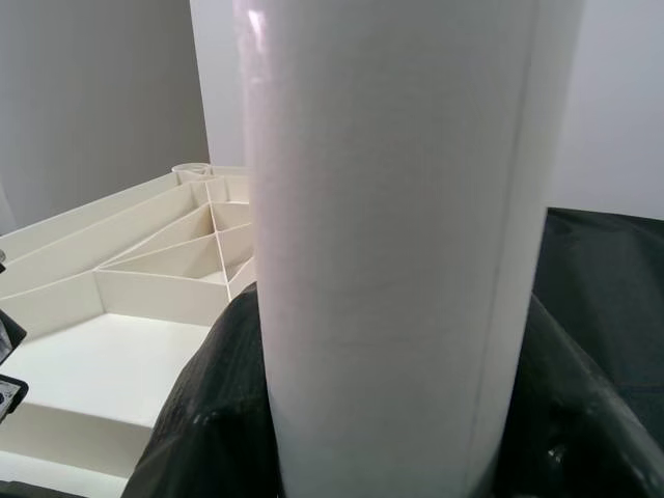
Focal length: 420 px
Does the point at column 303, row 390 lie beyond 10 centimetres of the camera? No.
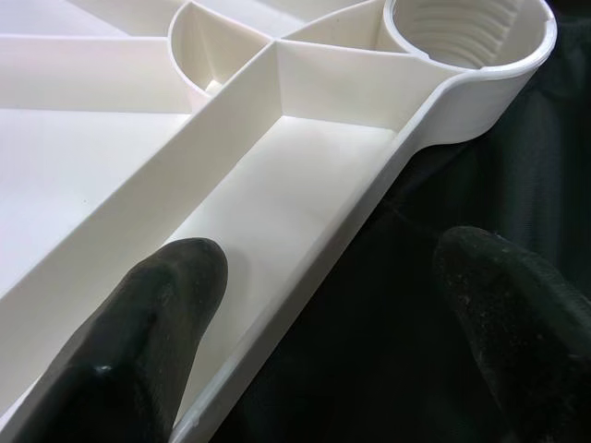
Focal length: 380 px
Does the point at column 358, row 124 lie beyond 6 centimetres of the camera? Yes.
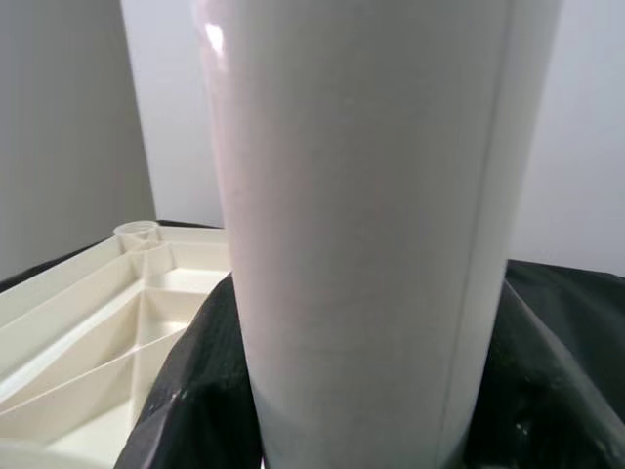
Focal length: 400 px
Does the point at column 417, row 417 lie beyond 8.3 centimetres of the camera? No.
